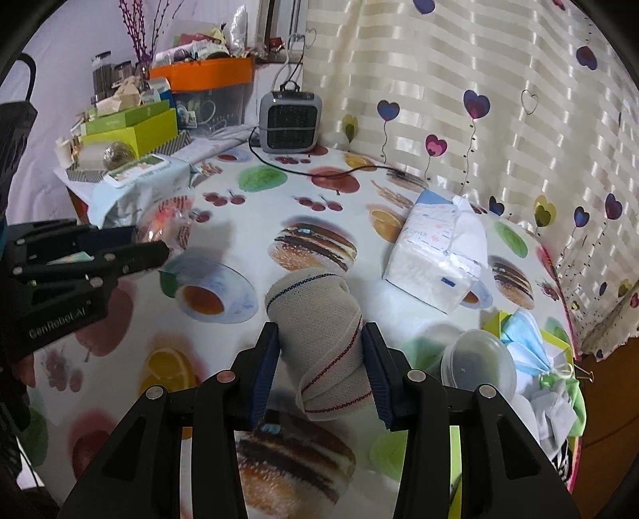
After a horizontal flip of this frame, like a selfie preview, where would the blue face mask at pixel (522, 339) appear: left or right? -> Left
Splitting the photo down the middle, which half would be safe to throw away if the blue face mask is needed, left or right? -> Left
